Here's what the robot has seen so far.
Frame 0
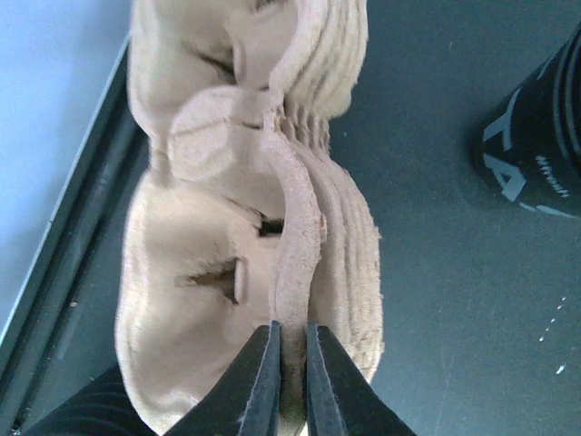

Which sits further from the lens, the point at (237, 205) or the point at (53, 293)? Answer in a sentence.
Between the point at (53, 293) and the point at (237, 205), the greater distance from the camera belongs to the point at (53, 293).
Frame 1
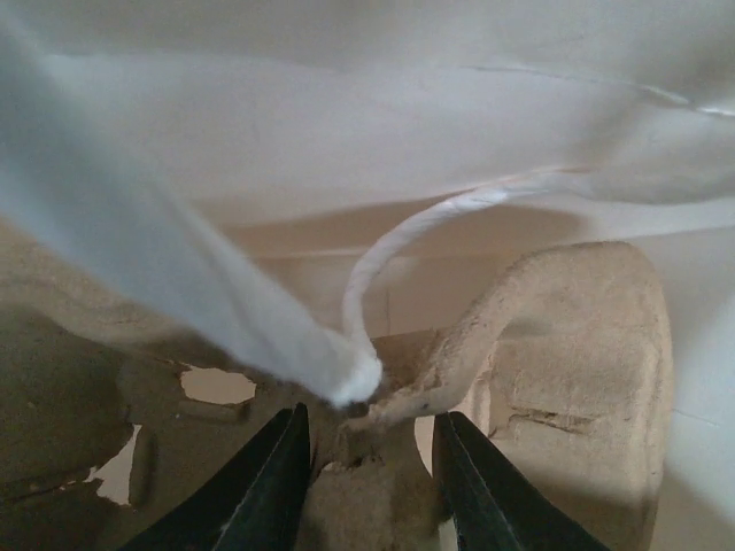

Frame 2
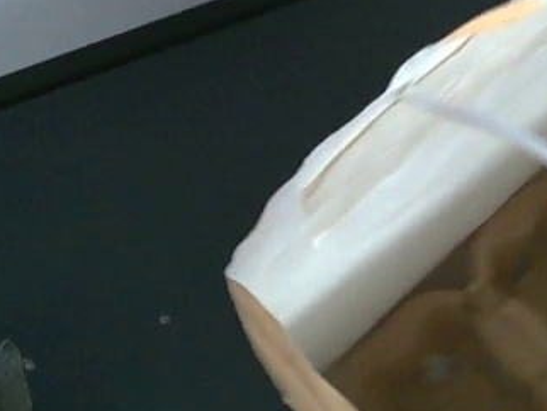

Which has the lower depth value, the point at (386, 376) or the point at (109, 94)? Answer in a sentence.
Comparing how far the point at (386, 376) and the point at (109, 94) are from the camera, the nearer is the point at (386, 376).
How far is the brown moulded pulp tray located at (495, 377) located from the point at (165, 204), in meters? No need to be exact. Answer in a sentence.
From the brown moulded pulp tray located at (495, 377) to the point at (165, 204) it is 0.23 meters.
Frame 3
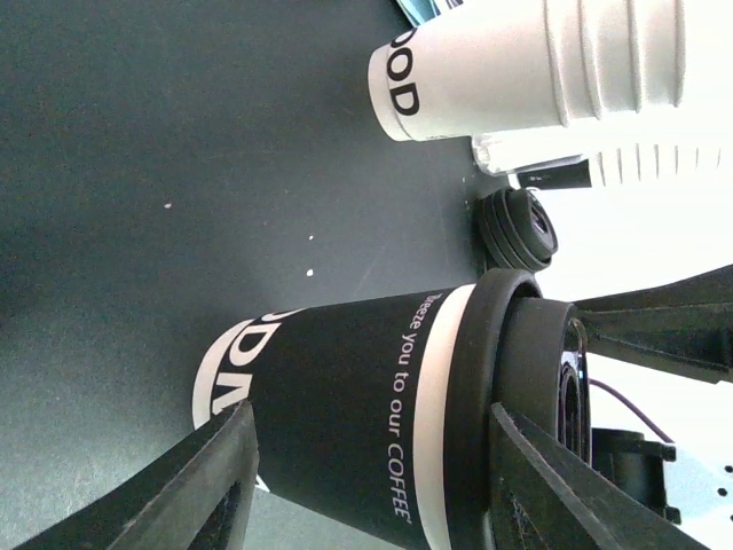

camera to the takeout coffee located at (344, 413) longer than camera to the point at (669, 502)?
no
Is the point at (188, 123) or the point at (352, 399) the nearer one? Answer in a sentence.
In this photo, of the point at (188, 123) and the point at (352, 399), the one closer to the camera is the point at (352, 399).
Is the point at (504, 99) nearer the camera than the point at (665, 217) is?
yes
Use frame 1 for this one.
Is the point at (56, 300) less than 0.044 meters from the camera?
no
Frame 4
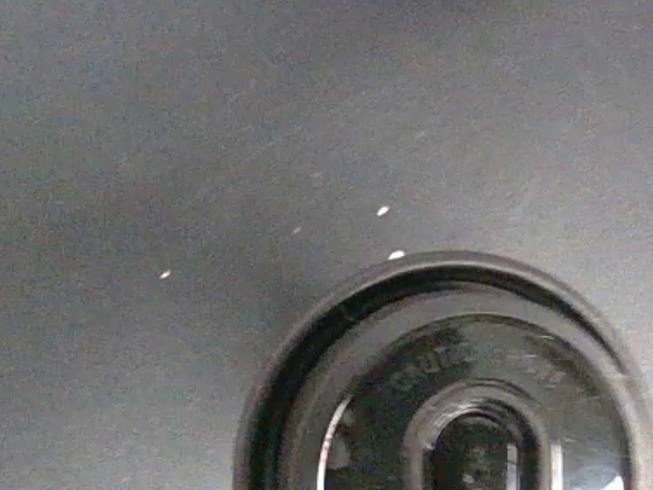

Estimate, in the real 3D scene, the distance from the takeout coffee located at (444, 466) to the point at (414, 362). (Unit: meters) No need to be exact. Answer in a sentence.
The estimated distance from the point at (414, 362) to the takeout coffee located at (444, 466) is 0.02 meters.
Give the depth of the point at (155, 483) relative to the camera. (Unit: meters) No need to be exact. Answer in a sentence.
The point at (155, 483) appears at a camera distance of 0.23 meters.
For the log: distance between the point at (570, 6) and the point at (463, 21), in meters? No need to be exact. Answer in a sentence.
distance from the point at (570, 6) to the point at (463, 21) is roughly 0.05 meters
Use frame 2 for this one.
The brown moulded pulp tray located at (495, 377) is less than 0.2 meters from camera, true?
no
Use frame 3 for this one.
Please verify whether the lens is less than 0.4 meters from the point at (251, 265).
yes
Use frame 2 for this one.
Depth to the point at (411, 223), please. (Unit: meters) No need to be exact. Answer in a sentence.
The range from the camera to the point at (411, 223) is 0.27 meters.
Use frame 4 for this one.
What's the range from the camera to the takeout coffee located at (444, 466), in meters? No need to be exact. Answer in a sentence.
Looking through the camera, the takeout coffee located at (444, 466) is about 0.12 meters away.
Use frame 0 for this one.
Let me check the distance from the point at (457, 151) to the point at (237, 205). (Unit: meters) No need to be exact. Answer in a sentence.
The distance from the point at (457, 151) to the point at (237, 205) is 0.14 meters.
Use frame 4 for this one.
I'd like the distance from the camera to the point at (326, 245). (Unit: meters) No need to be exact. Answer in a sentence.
The distance from the camera to the point at (326, 245) is 0.25 meters.
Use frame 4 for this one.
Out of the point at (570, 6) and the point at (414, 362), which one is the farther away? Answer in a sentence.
Comparing the point at (570, 6) with the point at (414, 362), the object at greater depth is the point at (570, 6).
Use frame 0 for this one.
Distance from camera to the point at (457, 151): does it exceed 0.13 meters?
yes
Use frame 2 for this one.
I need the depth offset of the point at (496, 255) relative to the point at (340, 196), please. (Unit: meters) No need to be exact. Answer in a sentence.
The extra depth of the point at (496, 255) over the point at (340, 196) is 0.16 meters.
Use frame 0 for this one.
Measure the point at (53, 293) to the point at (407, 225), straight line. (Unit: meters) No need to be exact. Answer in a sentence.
Measured point to point, the point at (53, 293) and the point at (407, 225) are 0.23 meters apart.
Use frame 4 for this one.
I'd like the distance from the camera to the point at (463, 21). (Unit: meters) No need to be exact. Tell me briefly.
The point at (463, 21) sits 0.26 meters from the camera.
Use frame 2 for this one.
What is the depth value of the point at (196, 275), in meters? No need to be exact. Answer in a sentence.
In camera coordinates, the point at (196, 275) has a depth of 0.43 meters.
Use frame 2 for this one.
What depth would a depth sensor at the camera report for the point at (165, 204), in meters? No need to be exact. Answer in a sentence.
The point at (165, 204) has a depth from the camera of 0.45 meters.
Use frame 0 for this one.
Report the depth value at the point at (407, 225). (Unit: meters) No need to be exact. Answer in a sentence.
The camera sees the point at (407, 225) at a depth of 0.21 meters.
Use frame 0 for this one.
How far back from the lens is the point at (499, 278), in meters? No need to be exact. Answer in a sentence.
The camera is separated from the point at (499, 278) by 0.20 meters.
